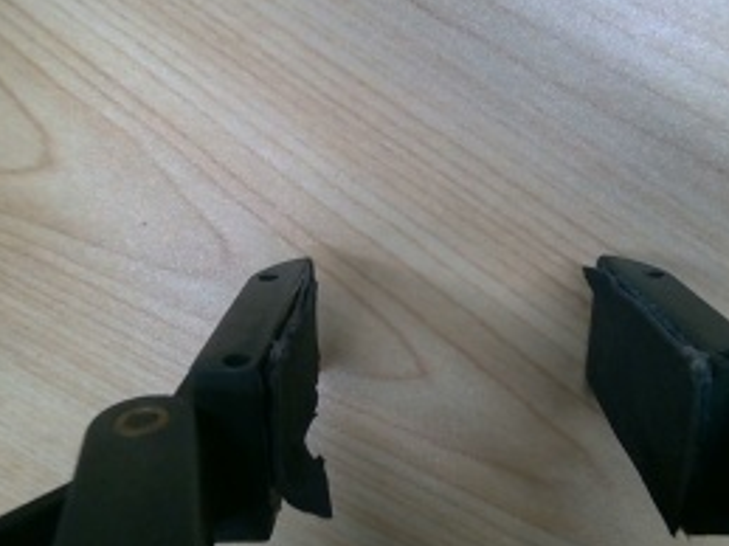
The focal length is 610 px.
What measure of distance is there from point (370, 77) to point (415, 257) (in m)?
0.032

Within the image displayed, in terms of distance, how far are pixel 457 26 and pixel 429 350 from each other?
0.056m

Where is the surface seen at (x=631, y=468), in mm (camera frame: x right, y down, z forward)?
(49, 36, 110)

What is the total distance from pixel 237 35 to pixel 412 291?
5.3cm

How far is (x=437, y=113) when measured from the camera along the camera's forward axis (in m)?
0.104

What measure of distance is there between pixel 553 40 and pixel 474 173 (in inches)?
1.02

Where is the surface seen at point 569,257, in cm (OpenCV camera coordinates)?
(3.6, -0.3, 10.6)

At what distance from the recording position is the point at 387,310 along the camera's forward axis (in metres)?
0.110

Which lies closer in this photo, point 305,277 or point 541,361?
point 305,277

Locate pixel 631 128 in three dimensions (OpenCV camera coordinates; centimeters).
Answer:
(4.6, -2.5, 10.2)

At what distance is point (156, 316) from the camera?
0.113 metres

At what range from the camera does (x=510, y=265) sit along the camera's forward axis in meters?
0.107

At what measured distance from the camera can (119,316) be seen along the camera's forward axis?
0.114 meters

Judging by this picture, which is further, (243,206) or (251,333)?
(243,206)

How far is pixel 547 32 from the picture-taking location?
0.101 meters

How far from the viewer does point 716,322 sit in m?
0.069

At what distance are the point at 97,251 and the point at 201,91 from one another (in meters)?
0.034

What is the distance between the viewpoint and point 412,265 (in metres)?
0.108

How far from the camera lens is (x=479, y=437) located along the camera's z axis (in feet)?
0.367

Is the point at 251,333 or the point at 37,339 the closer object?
the point at 251,333

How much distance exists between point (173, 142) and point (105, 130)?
1.2 centimetres
